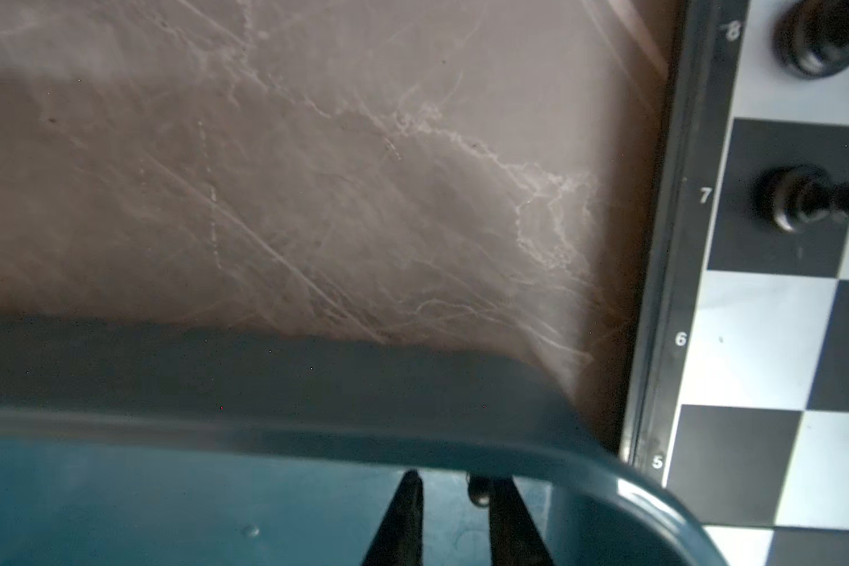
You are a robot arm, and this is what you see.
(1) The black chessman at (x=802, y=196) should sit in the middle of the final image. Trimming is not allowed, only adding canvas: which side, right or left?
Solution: Right.
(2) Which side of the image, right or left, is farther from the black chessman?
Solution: Left.
